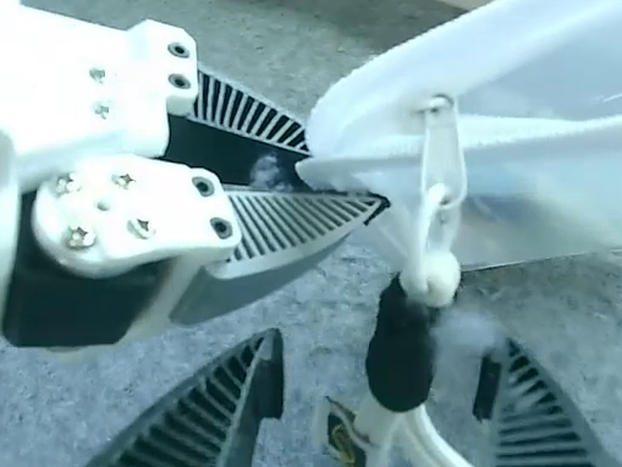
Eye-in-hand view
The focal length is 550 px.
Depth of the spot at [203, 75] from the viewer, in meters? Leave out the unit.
0.154
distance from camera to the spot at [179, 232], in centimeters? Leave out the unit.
11.0
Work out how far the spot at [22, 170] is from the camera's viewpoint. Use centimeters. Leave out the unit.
9.8
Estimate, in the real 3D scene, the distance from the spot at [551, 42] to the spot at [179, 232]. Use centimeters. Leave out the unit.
9.1
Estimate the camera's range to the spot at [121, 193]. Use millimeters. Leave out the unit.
109
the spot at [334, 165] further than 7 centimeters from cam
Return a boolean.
True
